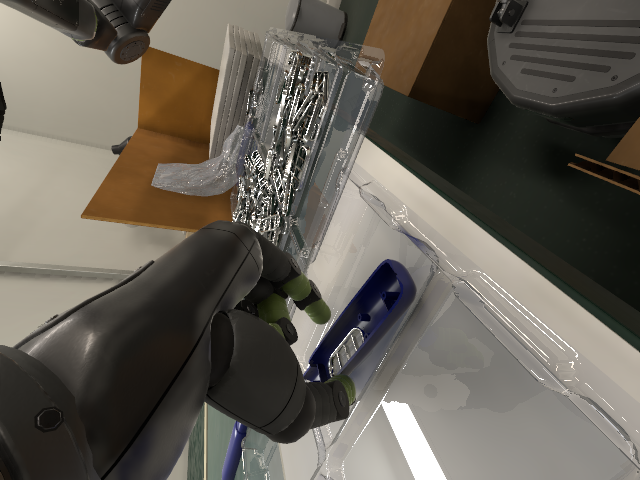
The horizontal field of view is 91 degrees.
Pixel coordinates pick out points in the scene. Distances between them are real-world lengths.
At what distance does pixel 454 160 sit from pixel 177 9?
2113 mm

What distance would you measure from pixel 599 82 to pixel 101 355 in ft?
2.471

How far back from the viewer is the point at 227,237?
12.1 centimetres

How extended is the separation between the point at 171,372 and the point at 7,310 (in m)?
1.513

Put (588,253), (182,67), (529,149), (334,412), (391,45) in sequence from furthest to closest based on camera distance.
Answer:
(391,45) → (529,149) → (182,67) → (588,253) → (334,412)

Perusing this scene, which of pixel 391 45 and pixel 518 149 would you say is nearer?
pixel 518 149

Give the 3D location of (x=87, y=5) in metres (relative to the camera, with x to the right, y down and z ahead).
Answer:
(-0.400, -0.403, 0.545)

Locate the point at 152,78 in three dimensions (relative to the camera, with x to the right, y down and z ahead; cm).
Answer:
(-41.4, -39.9, 78.3)

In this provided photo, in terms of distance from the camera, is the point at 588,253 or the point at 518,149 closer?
the point at 588,253

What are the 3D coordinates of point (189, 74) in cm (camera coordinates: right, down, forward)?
(-33.0, -41.8, 80.0)

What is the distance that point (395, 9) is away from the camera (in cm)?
105.0

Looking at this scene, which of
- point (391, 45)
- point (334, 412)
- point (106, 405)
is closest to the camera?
point (106, 405)

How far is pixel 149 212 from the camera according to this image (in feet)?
1.725

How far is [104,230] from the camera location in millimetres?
1641

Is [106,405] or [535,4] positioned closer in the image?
[106,405]

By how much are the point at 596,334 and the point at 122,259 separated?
5.746 ft

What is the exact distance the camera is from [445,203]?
0.465ft

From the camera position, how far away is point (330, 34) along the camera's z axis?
2.150m

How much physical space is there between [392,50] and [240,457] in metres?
1.148

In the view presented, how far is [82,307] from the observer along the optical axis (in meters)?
0.078

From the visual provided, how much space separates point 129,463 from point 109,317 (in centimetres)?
3.0

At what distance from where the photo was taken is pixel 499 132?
3.206 feet

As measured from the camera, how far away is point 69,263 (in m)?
1.385
